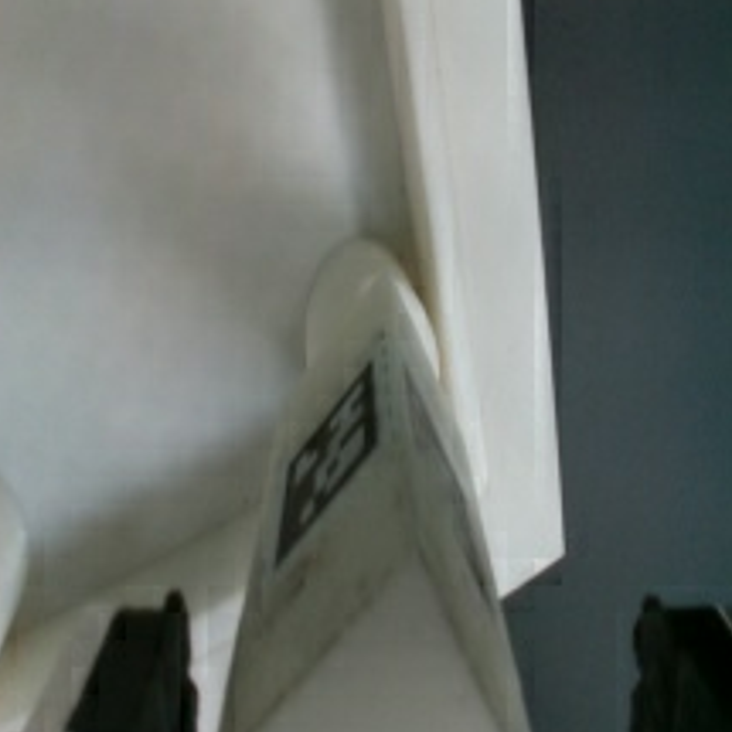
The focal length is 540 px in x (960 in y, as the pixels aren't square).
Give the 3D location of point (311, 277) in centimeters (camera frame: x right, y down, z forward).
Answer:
(-1.5, -1.4, 14.9)

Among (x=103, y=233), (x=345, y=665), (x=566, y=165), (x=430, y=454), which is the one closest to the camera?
(x=345, y=665)

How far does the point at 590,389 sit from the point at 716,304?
46 mm

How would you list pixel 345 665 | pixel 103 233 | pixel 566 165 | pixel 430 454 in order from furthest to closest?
pixel 566 165 → pixel 103 233 → pixel 430 454 → pixel 345 665

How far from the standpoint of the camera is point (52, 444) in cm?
14.6

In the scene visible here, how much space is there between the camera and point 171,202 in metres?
0.140

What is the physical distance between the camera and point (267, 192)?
0.143 meters

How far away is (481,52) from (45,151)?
106 mm

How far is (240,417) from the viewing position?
0.152 meters

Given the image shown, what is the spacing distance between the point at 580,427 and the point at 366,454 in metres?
0.120

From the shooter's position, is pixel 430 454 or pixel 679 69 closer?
pixel 430 454

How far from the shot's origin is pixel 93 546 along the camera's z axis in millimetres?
152

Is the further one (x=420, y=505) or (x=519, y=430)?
(x=519, y=430)

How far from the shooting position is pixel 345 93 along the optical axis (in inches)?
5.56

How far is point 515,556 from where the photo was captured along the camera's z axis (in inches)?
5.77

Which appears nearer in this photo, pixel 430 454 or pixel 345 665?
pixel 345 665

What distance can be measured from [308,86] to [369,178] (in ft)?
0.069

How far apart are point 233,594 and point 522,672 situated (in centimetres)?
10.8

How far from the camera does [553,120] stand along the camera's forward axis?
0.156m

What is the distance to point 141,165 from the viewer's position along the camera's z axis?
137 mm

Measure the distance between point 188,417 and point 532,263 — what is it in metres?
0.095

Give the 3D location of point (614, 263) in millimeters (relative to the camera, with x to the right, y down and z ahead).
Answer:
(78, -18, 168)

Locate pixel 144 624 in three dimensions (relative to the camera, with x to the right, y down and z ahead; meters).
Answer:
(-0.031, 0.021, 0.077)
